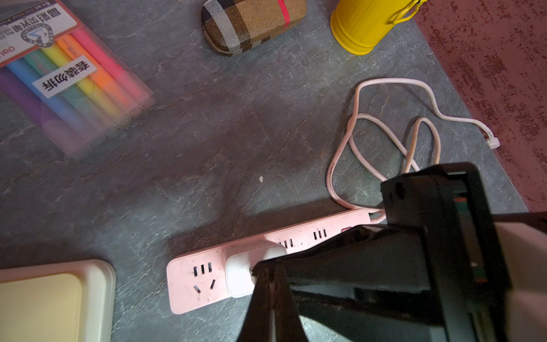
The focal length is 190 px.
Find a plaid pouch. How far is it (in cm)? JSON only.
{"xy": [240, 24], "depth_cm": 23.8}
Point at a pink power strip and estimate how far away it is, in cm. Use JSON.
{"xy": [196, 271], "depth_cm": 17.7}
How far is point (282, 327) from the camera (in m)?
0.062
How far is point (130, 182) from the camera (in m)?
0.200
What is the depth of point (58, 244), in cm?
17.5
